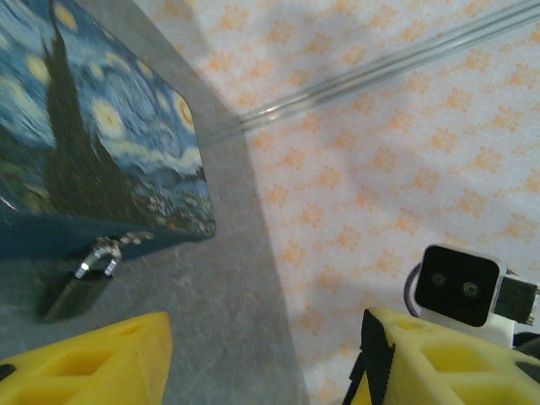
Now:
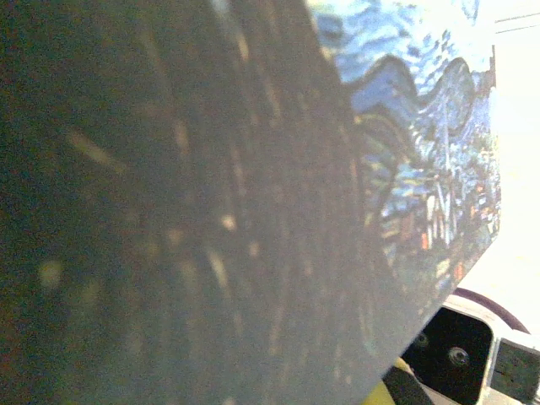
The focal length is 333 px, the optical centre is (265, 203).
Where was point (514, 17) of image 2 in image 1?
[387, 64]
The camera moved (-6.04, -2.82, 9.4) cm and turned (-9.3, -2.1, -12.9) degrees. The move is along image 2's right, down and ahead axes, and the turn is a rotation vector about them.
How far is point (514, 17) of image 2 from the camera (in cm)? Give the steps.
In image 1: (387, 64)
Lens distortion: small
With the camera's turn undone = (387, 64) rotated by (9.3, 2.1, 12.9) degrees = (449, 29)
Shift in x = 449 − 514 = -65 px
Pixels from centre = 449 − 265 = 184 px
Depth = (focal length × move right − pixels from centre × move ahead) / shift = (333 × (-6.04) − 184 × 9.4) / (-65) = (-2011.32 − 1729.6) / (-65) = -3740.92 / (-65) = 57.6 cm
